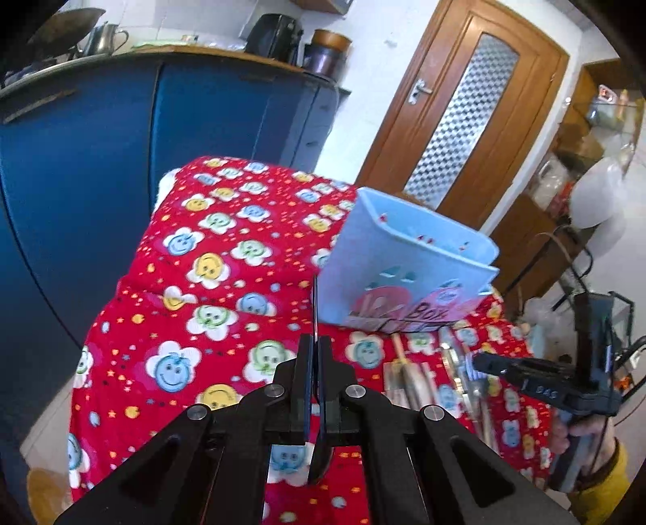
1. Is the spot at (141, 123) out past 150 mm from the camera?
yes
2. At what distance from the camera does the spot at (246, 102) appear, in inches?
Roughly 24.9 in.
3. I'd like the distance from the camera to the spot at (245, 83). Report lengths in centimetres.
It's roughly 56.6 cm from the lens.
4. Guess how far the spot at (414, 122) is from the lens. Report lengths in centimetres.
It's 118.6 cm away.
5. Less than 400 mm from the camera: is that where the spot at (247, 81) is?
no
